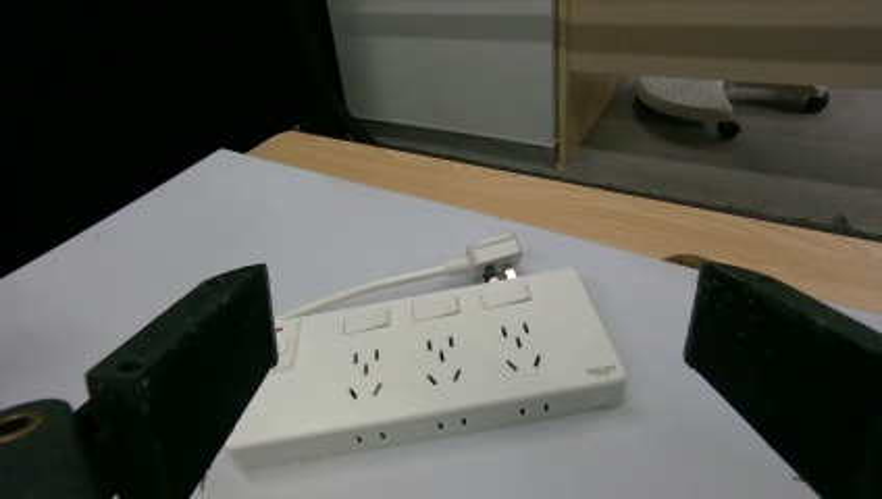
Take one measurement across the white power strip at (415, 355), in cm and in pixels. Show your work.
Actual size ≈ 8.7 cm
Edges: (405, 297), (430, 437)
Apparent size = √((430 - 405)² + (437 - 297)²) = 142 px
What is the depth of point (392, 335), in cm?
27.2
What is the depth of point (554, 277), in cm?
28.7
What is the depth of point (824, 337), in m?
0.067
